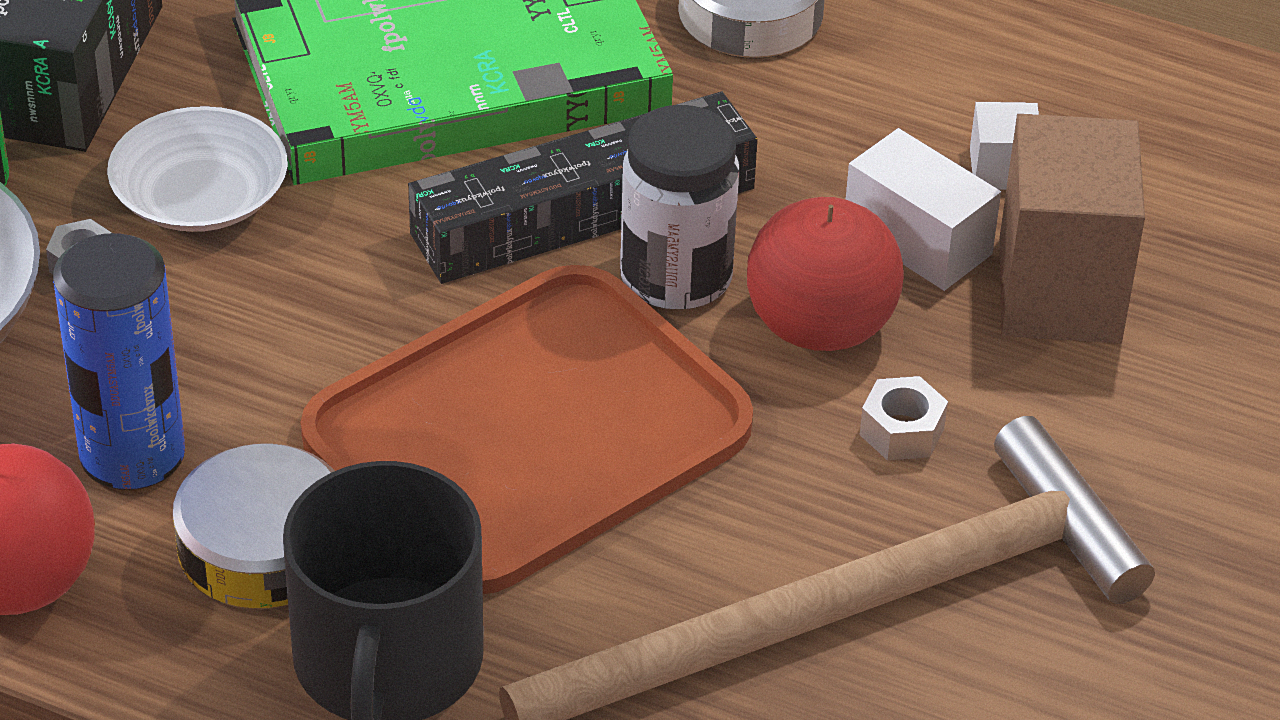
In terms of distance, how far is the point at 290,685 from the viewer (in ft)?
5.01

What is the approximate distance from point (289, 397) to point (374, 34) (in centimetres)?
26.4

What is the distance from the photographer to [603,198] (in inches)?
68.24

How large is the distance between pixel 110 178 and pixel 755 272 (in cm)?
35.9

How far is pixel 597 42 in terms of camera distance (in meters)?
1.83

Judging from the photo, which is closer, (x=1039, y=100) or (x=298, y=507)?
(x=298, y=507)

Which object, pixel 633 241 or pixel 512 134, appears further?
pixel 512 134

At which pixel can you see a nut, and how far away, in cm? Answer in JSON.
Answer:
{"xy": [906, 403], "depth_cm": 165.6}

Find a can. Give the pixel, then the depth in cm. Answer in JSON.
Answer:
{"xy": [241, 521], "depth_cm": 155.3}

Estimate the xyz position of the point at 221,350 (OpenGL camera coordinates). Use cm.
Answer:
(-21.9, 0.5, -168.4)

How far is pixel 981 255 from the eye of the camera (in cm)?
174.1

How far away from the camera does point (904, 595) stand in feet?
5.13

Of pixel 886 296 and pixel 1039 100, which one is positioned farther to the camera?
pixel 1039 100

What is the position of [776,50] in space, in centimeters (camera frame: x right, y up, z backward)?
(7.9, 17.9, -185.6)

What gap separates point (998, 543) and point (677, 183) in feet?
0.82

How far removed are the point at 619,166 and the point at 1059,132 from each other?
23.7 cm

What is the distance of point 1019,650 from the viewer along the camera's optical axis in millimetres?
1553

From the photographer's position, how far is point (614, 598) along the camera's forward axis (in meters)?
1.57

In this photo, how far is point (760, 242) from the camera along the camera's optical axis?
65.61 inches
